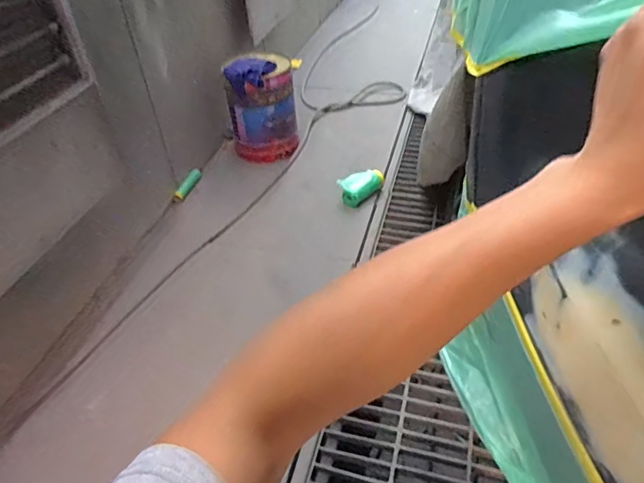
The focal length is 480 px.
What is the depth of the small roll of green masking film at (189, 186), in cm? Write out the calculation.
Endpoints: (199, 169), (175, 201)
True size ≈ 14.5 cm
Size in the image = √((199 - 175)² + (201 - 169)²) = 40 px
Distance = focal length · true size / size in the image = 480 · 14.5 / 40 = 174.0 cm
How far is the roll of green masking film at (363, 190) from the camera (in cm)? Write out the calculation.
Endpoints: (341, 196), (384, 178)
True size ≈ 16.2 cm
Size in the image = √((384 - 341)² + (196 - 178)²) = 47 px
Distance = focal length · true size / size in the image = 480 · 16.2 / 47 = 165.4 cm
